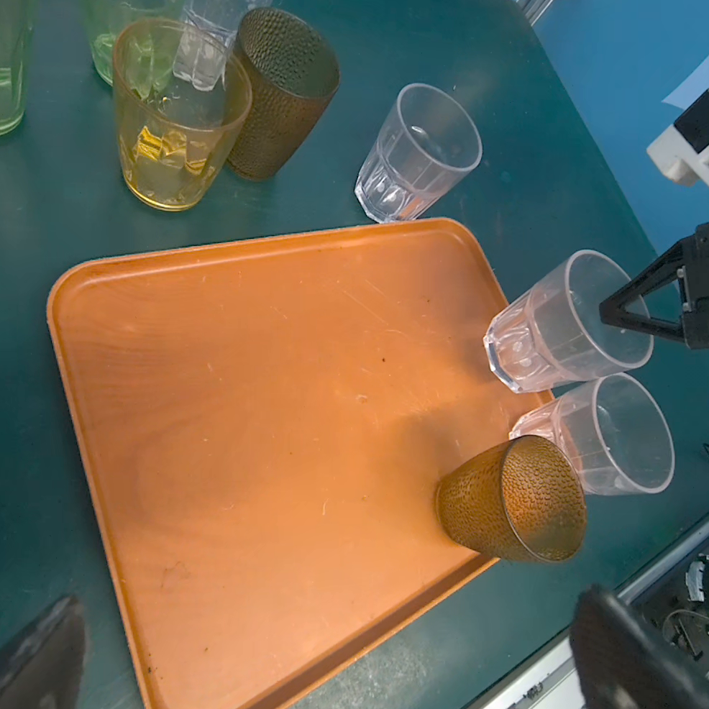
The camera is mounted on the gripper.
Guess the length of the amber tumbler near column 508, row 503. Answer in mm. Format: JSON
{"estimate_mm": 95}
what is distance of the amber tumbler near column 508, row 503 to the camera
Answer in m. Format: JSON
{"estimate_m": 0.295}
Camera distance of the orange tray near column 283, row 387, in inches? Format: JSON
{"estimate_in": 13.3}
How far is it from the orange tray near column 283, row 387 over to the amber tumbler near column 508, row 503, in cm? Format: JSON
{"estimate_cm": 16.0}
